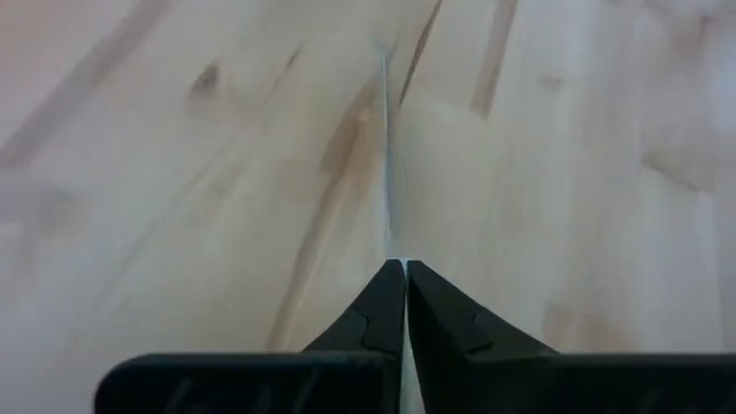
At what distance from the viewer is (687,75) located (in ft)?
0.774

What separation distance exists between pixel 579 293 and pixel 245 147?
156mm

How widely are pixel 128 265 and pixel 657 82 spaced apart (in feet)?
0.971

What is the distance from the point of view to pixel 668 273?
17.5cm

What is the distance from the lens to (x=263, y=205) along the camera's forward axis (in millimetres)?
148

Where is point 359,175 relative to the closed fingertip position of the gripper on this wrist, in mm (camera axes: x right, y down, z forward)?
(-15, -34, 52)

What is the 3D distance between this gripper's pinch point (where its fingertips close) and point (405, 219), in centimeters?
5.1

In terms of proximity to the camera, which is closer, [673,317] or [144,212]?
[144,212]

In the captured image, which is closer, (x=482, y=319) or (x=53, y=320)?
(x=482, y=319)

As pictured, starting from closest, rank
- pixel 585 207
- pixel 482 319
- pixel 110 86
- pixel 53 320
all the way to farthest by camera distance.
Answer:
pixel 482 319
pixel 53 320
pixel 110 86
pixel 585 207

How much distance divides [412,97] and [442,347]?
140mm

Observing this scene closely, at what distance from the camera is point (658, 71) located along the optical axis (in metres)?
0.231

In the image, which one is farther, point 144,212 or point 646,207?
point 646,207

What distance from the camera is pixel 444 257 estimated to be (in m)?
0.155

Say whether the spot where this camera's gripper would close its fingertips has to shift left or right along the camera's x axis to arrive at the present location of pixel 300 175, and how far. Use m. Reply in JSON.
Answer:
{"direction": "left", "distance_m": 0.040}

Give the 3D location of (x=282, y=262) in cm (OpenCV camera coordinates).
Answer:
(-3.4, 2.0, 14.1)

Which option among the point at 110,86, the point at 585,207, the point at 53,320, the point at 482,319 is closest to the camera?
the point at 482,319

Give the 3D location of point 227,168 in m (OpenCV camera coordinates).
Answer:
(-0.058, -0.017, 0.150)

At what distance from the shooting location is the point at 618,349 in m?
0.155

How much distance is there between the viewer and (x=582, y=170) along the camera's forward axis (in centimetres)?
18.7

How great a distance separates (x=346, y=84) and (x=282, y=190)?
63 mm

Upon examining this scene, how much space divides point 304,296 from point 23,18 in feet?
0.548

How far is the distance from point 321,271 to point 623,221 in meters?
0.149

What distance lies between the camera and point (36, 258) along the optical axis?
12.5cm

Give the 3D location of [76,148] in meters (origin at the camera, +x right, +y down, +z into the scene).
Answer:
(-0.113, -0.024, 0.141)

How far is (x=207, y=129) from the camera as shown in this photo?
0.155 meters

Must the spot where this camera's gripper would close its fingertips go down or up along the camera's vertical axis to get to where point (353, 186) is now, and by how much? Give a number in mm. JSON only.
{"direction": "up", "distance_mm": 29}
